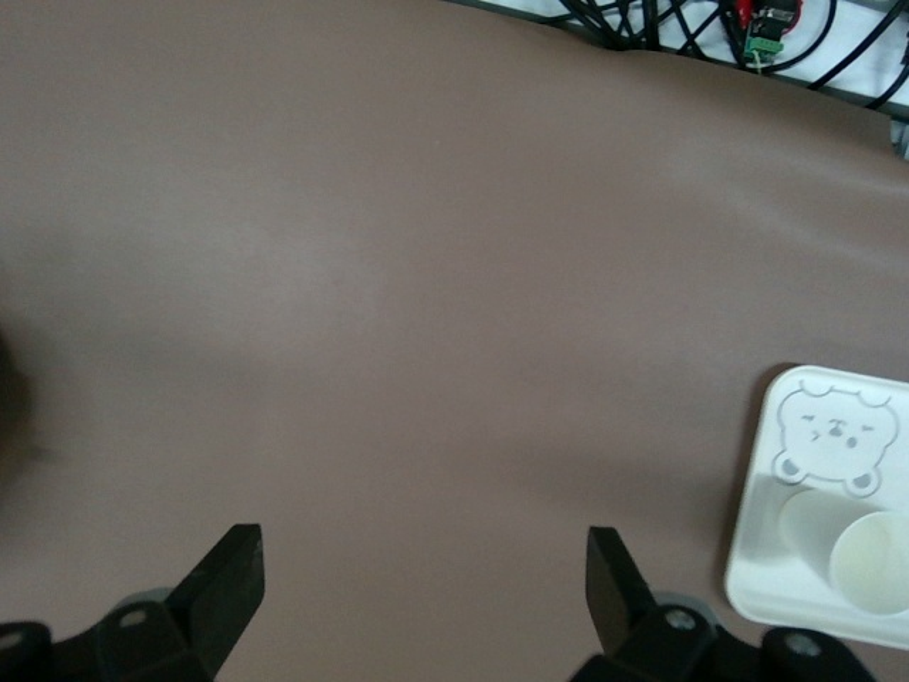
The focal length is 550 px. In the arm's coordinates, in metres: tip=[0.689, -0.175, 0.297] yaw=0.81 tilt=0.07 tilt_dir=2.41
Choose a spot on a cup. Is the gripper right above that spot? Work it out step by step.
Cup: at (854, 543)
Going straight down, the gripper lands at: (448, 413)
Gap right in the image ≈ 0.285 m
Gap up in the image ≈ -0.085 m
Image right, in the arm's axes = (cos(yaw), sin(yaw)) = (cos(0.81), sin(0.81)) = (0.689, 0.724)
Image up, in the arm's axes = (-sin(yaw), cos(yaw)) = (-0.724, 0.689)
Move = gap right × image right + gap up × image up = 0.285 × (0.689, 0.724) + (-0.085) × (-0.724, 0.689) = (0.258, 0.148) m
New position = tip + move = (0.689, -0.175) + (0.258, 0.148) = (0.947, -0.027) m
Distance to move = √(0.258² + 0.148²) = 0.297 m
Lined up (within 0.02 m)? 0.297 ≥ 0.02, so no
